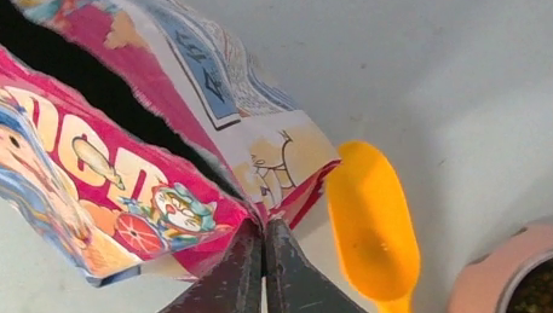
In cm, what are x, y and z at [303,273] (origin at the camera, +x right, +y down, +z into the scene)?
(0.5, 2.3, 10.0)

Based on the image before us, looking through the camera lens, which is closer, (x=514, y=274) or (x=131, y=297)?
(x=514, y=274)

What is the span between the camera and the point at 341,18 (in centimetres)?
46.0

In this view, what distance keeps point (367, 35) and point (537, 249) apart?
220 mm

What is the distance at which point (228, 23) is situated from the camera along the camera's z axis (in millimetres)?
459

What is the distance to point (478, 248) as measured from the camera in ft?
1.404

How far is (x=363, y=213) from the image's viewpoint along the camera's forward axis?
1.342 ft

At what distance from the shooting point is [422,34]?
45.7 centimetres

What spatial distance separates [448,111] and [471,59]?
51mm

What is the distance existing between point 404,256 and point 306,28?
211mm

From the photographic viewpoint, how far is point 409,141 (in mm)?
442

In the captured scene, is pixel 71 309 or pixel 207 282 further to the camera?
pixel 71 309

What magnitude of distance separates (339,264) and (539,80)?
0.234 metres

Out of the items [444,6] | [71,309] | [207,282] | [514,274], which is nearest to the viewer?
[207,282]

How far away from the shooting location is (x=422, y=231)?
43.0cm

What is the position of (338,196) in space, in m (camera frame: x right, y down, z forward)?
(0.047, 0.031, 0.402)

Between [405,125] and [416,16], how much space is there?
9.8cm

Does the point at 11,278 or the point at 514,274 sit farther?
the point at 11,278

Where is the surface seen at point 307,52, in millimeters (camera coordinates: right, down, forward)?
(27, -90, 455)

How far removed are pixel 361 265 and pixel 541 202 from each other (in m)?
0.164

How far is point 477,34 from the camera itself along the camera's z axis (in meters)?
0.458

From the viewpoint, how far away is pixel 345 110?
1.465 feet

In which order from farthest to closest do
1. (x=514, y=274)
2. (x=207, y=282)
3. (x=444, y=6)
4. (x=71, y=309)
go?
(x=444, y=6) > (x=71, y=309) > (x=514, y=274) > (x=207, y=282)
